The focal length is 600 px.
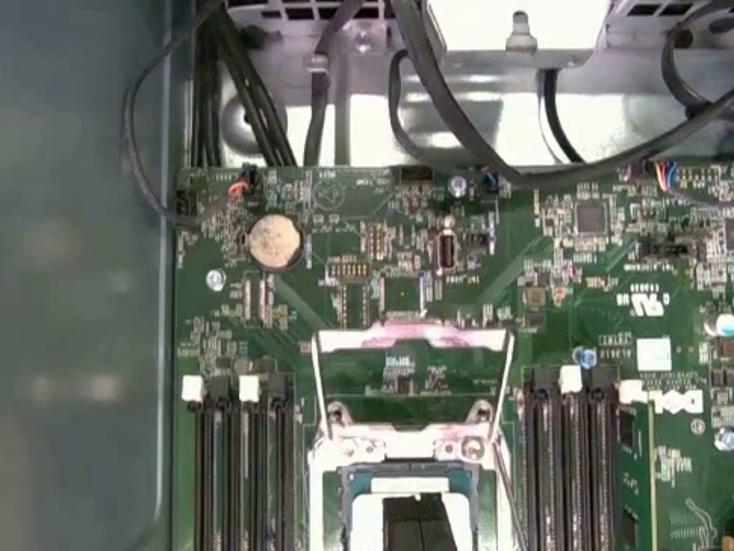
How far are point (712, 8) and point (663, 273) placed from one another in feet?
0.335

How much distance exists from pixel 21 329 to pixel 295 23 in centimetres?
16.7

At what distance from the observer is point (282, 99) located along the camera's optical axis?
0.257 m

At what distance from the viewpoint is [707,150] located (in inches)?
9.59

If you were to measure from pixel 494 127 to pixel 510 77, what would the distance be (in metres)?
0.023

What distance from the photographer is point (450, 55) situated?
158mm

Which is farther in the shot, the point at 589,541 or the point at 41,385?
the point at 589,541

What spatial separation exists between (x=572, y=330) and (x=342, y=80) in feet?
0.456

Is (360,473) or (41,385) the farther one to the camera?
(360,473)

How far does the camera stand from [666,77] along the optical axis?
223 mm

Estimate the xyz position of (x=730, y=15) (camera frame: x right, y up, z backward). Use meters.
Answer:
(0.150, 0.107, -0.241)

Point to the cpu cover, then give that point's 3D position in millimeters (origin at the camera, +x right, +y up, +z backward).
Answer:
(415, 338), at (19, -24, -230)

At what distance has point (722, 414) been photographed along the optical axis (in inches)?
8.84

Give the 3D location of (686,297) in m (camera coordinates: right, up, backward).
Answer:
(0.123, -0.008, -0.228)

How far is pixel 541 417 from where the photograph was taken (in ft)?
0.734

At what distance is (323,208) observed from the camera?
236 mm

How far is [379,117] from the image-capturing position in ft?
0.828

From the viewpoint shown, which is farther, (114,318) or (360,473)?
(360,473)
